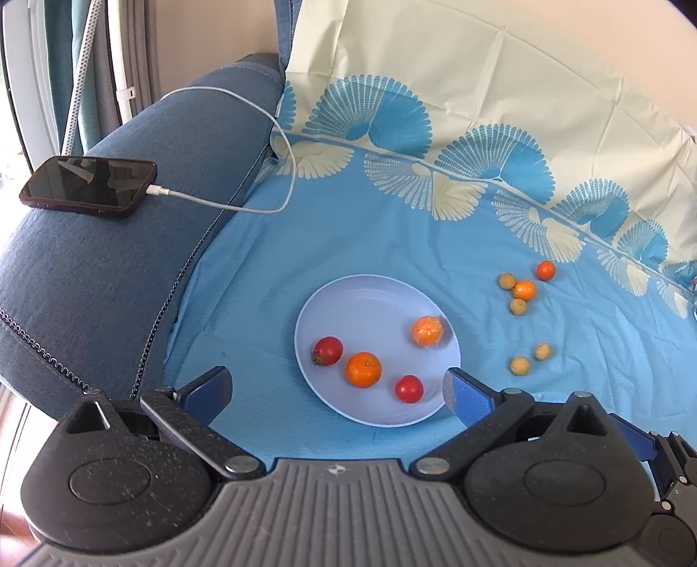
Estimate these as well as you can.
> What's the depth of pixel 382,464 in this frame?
60 mm
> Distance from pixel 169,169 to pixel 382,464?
351 mm
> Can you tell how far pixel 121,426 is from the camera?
65 mm
